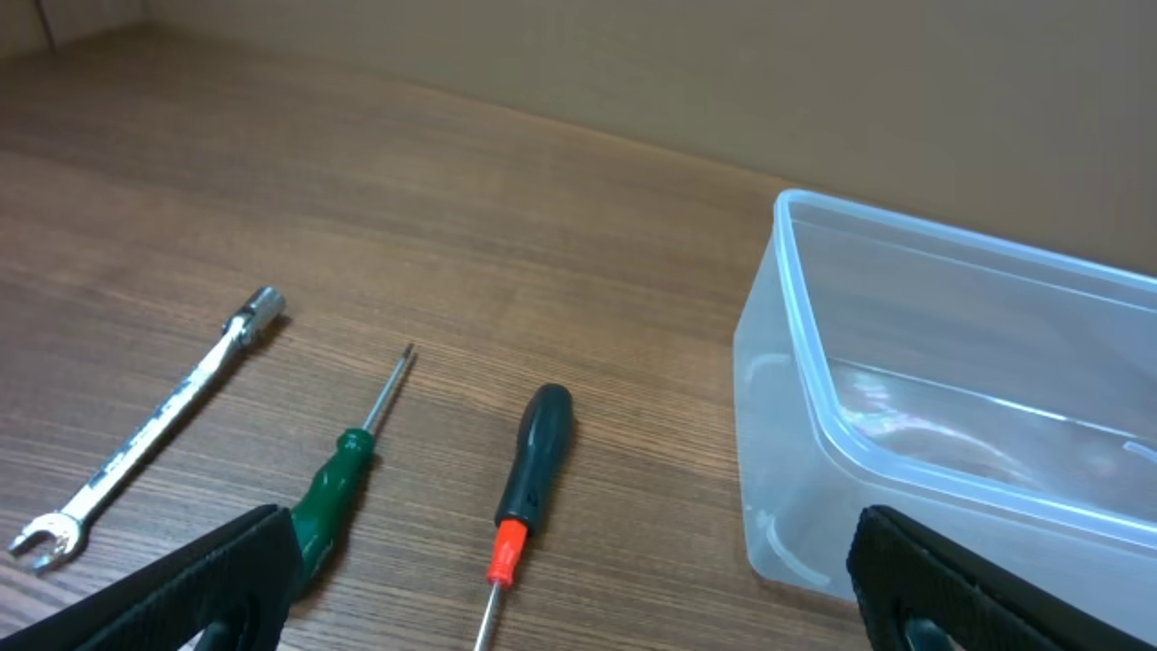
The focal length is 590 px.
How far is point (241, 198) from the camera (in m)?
0.384
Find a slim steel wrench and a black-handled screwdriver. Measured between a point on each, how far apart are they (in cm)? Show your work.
Slim steel wrench: pixel (62, 525), depth ≈ 20.5 cm
Black-handled screwdriver: pixel (548, 418), depth ≈ 26.9 cm
Offset in the image plane ≈ 17.1 cm
Depth offset = 26.9 − 20.5 = 6.4 cm
Distance = √(offset in the image plane² + depth offset²) = √(17.1² + 6.4²) = 18.3 cm
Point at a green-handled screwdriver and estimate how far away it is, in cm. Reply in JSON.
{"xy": [322, 509], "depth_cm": 22.0}
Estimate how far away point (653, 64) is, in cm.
53.9
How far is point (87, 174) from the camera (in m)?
0.372
